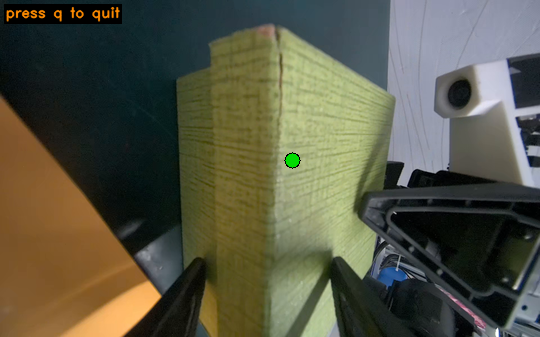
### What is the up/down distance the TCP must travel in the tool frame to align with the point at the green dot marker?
62 mm up

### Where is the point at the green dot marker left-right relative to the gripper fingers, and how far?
8 mm right

